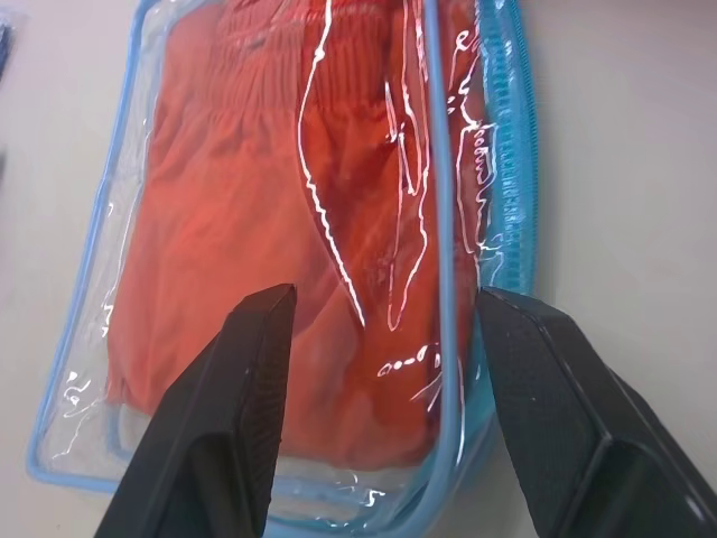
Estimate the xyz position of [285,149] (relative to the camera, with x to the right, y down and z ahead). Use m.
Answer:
(-0.022, -0.036, 0.130)

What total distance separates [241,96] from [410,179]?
0.071 meters

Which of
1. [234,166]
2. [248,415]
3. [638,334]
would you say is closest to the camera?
[248,415]

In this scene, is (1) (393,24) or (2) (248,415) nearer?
(2) (248,415)

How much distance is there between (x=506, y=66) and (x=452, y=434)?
0.297 feet

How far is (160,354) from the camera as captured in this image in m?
0.142

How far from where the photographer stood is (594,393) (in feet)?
0.204

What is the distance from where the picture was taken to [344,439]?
10.5cm

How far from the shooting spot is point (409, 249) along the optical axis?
0.109m

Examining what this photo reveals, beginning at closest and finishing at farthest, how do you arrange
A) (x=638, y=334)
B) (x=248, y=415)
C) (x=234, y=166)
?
(x=248, y=415) < (x=638, y=334) < (x=234, y=166)

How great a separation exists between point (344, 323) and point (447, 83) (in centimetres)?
6.8

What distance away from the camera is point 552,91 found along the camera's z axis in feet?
0.375

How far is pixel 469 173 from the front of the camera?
0.106 metres

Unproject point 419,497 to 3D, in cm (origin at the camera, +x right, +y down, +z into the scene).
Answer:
(1.3, 4.8, 9.3)

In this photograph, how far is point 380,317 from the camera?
10.8 centimetres

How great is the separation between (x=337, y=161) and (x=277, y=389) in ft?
0.218

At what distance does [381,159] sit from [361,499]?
8.6cm

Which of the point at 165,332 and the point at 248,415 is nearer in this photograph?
the point at 248,415

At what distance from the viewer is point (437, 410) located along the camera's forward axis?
0.095 m

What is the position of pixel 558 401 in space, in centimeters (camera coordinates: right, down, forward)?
(3.0, 2.0, 6.6)

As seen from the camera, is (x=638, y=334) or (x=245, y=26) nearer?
(x=638, y=334)

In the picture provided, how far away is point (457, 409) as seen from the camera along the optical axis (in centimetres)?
9.1

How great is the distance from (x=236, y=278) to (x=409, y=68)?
3.05 inches
